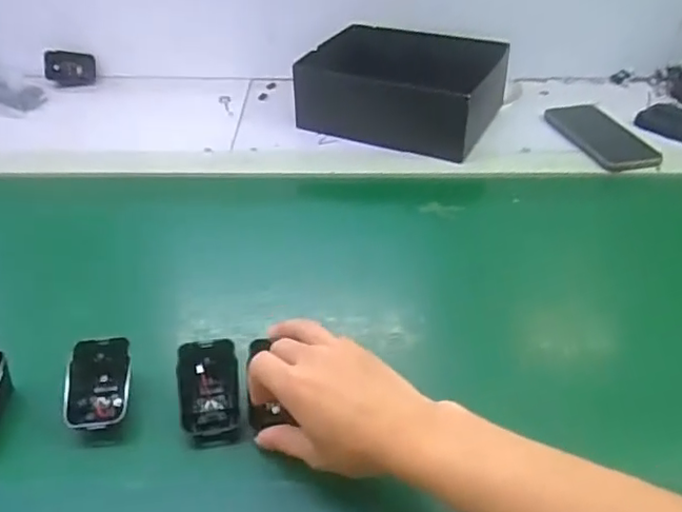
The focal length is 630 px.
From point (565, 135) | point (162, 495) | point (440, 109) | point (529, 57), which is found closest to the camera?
point (162, 495)

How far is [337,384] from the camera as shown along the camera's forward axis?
15.05 inches

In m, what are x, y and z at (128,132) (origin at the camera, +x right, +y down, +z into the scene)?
(-0.279, -0.163, 0.832)

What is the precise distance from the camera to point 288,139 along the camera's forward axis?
0.807m

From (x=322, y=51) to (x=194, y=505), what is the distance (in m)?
0.601

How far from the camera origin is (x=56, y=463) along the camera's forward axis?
45.2 cm

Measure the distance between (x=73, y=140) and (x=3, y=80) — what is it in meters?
0.204

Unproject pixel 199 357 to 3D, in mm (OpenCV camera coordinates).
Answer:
(-107, 77, 477)

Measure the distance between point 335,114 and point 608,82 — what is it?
1.435 ft

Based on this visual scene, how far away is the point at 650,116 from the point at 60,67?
0.820m

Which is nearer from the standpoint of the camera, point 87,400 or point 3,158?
point 87,400

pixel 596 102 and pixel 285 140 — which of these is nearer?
pixel 285 140

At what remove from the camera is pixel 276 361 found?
40.6cm

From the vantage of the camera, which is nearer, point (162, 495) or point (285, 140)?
point (162, 495)

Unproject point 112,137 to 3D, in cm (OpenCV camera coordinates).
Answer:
(-29.7, -15.3, 81.9)

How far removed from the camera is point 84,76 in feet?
3.063

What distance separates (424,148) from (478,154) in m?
0.067

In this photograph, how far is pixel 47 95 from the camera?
90.2 cm

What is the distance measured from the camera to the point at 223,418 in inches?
18.39

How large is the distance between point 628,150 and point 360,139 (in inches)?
13.16

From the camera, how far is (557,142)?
0.788m

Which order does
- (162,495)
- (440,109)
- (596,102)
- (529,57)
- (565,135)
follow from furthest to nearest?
(529,57)
(596,102)
(565,135)
(440,109)
(162,495)

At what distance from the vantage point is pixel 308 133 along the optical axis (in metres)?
0.818
